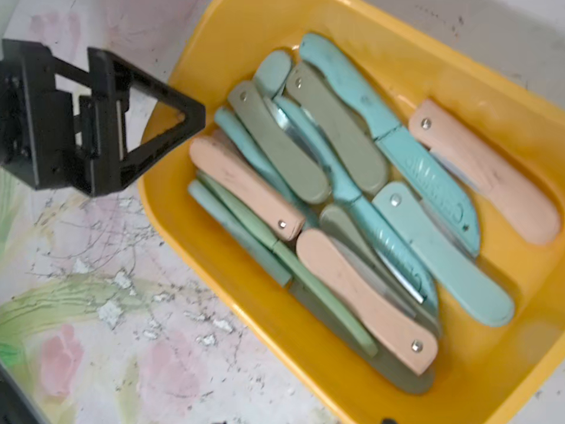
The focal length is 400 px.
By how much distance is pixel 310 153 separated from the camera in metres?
0.260

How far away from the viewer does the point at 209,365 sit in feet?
1.002

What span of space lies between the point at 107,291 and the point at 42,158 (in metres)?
0.184

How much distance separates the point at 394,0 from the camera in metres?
0.257

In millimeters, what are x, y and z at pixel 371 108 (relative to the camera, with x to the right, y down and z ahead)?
(55, -59, 245)

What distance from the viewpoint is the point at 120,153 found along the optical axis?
206 millimetres

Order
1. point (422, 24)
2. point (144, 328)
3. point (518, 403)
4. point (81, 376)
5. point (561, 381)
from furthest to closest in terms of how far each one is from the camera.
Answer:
point (81, 376) > point (144, 328) > point (422, 24) > point (561, 381) > point (518, 403)

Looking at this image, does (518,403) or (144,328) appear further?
(144,328)

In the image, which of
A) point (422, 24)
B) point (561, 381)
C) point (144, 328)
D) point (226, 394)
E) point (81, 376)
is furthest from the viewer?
point (81, 376)

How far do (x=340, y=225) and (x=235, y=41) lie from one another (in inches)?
5.14

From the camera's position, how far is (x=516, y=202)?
0.693 feet

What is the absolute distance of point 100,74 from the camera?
195 mm

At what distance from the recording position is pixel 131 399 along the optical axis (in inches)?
13.30

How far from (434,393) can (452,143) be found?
132 mm

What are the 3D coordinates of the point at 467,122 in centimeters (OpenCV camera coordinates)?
(10.7, -4.7, 22.4)

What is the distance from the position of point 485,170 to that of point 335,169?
0.086 m

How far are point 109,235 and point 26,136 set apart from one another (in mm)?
165

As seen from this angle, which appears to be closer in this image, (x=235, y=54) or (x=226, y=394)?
(x=235, y=54)

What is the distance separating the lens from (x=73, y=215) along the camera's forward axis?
14.96 inches

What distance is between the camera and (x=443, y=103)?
0.228 m

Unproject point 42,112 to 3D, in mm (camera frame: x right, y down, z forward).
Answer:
(-115, -44, 196)

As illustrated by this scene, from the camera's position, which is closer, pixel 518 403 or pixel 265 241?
pixel 518 403

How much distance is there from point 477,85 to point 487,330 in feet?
0.408
